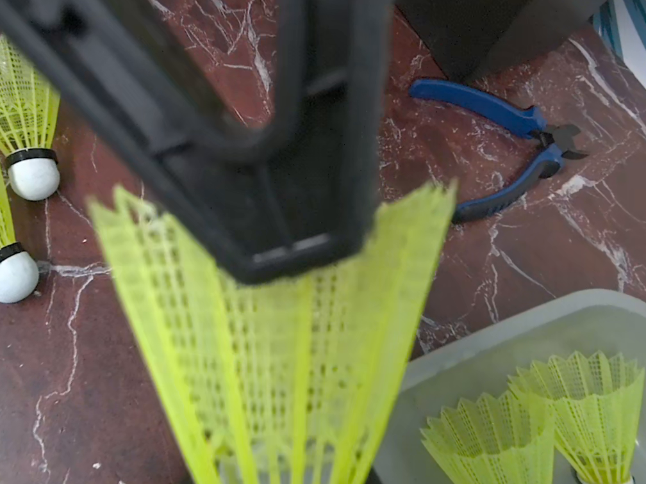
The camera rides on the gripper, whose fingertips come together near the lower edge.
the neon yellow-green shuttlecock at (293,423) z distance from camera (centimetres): 6.4
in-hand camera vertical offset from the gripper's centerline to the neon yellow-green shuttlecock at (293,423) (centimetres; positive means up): +3.4
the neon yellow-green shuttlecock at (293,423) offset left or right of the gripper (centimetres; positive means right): +0.2
